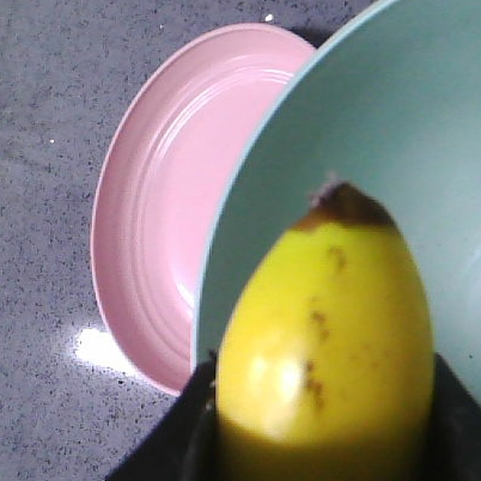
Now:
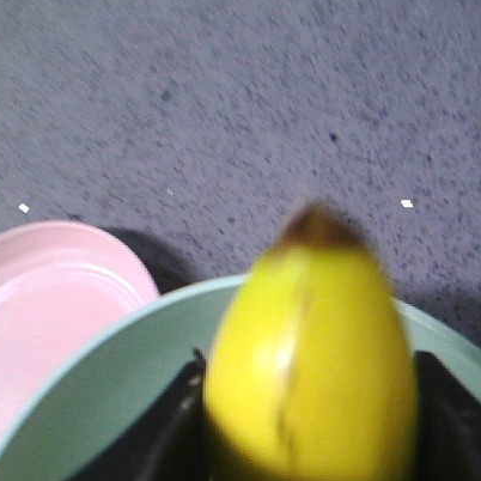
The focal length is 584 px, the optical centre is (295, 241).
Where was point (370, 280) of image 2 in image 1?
moved
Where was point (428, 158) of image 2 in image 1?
out of view
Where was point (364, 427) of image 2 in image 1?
moved
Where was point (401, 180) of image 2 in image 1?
out of view
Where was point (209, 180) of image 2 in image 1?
out of view
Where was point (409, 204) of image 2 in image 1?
out of view
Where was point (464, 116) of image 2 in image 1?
out of view
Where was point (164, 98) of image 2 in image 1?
out of view
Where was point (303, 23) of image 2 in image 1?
out of view
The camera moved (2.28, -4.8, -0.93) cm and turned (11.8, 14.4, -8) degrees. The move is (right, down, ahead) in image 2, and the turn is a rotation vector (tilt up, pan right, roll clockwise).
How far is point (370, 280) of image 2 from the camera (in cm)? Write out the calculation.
Match in image 1: it moved, so can't triangulate
Depth: about 9.8 cm
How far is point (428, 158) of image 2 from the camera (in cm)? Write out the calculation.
Match in image 1: out of view, so can't triangulate
Depth: about 29.2 cm
